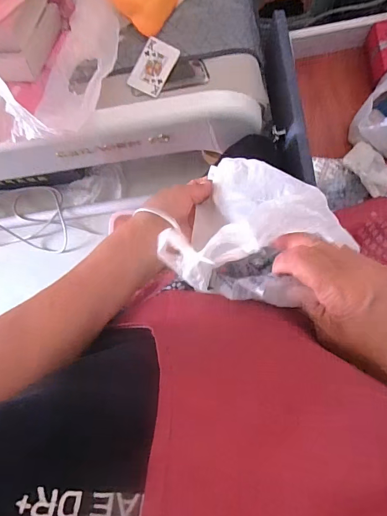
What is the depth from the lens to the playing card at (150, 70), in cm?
58.4
